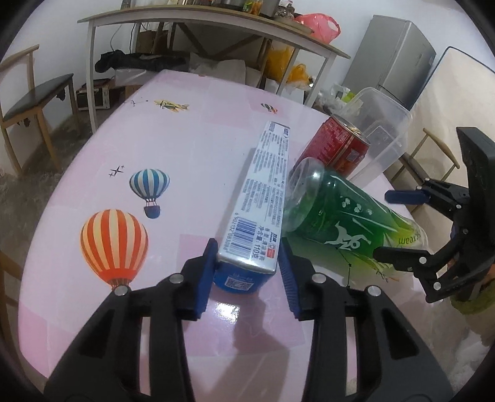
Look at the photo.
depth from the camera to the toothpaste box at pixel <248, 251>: 111 millimetres
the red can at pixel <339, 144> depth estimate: 185 millimetres
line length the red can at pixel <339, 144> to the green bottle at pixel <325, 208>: 87 millimetres
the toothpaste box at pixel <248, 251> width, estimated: 35 millimetres
